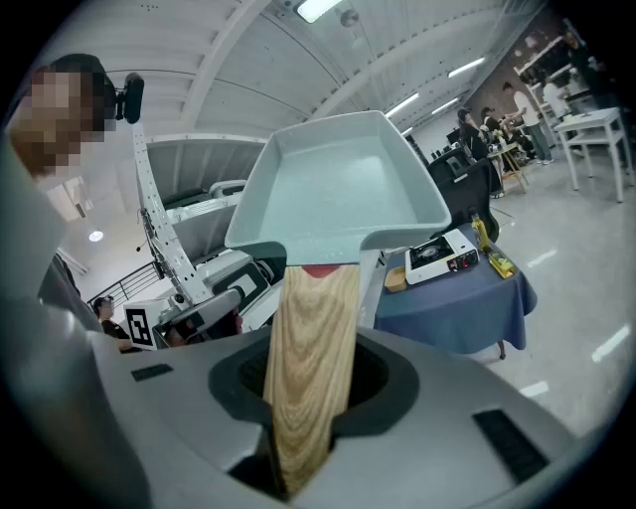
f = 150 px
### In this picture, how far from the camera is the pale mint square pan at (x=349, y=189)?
14.8cm

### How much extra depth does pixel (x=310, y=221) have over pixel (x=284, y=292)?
5.9cm

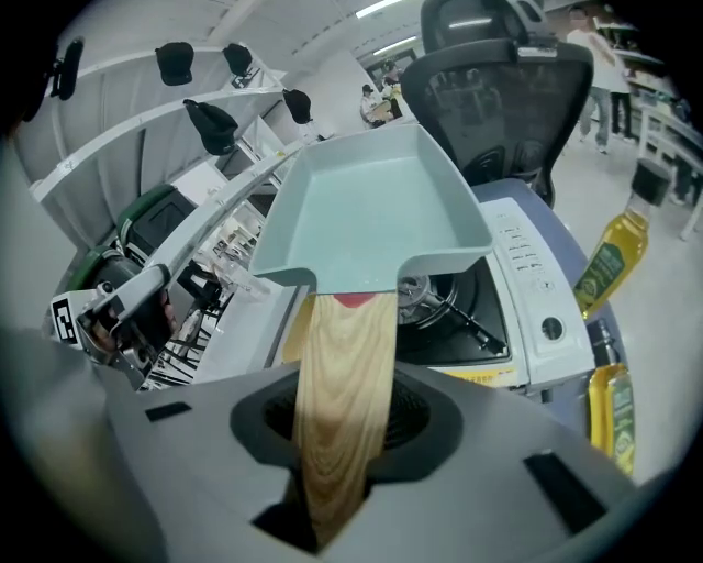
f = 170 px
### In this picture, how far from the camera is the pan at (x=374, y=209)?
15.3cm

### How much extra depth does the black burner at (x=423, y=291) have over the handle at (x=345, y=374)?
12.5cm

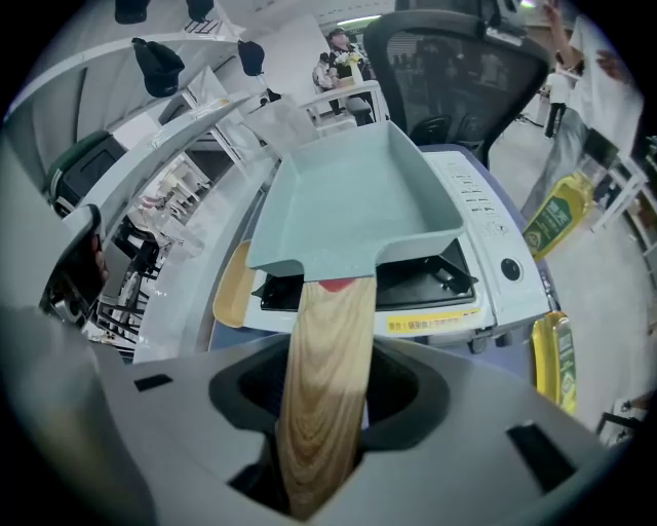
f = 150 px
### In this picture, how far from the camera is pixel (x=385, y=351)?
7.6cm

